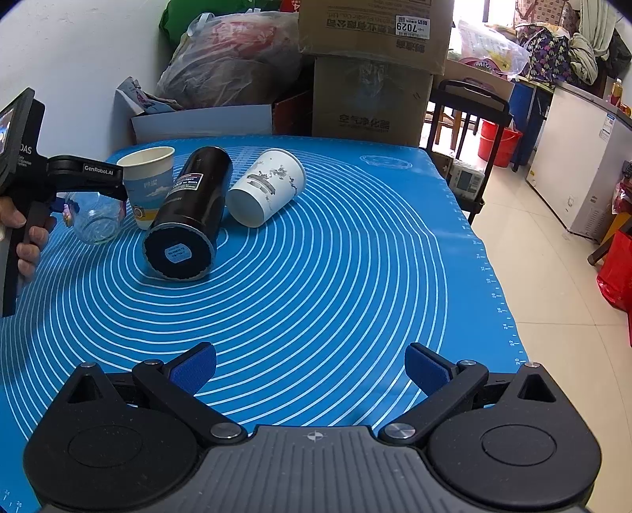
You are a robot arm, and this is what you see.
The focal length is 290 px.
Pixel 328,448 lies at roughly 0.052 metres from the camera.
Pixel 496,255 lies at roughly 1.038 metres from the camera.
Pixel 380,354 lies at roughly 0.210 metres from the camera.
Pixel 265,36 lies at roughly 0.467 metres from the camera.
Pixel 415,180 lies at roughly 0.417 metres from the camera.
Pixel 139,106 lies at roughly 0.510 metres from the camera.
